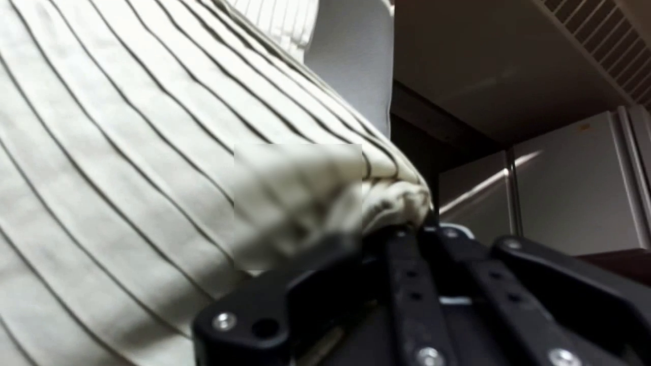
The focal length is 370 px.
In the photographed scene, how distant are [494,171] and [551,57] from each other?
39.7 cm

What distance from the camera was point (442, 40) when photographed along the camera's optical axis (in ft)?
3.175

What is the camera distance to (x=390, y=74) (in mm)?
674

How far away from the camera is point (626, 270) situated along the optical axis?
978mm

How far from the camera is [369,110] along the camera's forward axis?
60.4cm

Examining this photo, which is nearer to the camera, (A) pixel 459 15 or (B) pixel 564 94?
(A) pixel 459 15

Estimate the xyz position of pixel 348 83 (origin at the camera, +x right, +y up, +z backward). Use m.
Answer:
(0.032, 0.161, -0.596)

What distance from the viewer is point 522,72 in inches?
40.99

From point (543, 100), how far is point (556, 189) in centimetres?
28.2

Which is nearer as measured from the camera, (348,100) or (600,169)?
(348,100)

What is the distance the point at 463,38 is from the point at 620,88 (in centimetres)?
52.3

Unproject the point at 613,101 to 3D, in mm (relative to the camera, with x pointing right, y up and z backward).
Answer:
(850, 244, -1112)

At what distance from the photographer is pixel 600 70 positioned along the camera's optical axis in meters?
1.015

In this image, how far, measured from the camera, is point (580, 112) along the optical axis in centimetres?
117.0

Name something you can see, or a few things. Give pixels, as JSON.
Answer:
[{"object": "held pillow", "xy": [127, 153]}]

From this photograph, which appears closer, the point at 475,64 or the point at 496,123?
the point at 475,64

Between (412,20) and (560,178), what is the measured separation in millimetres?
611

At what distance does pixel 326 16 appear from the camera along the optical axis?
61.6 cm
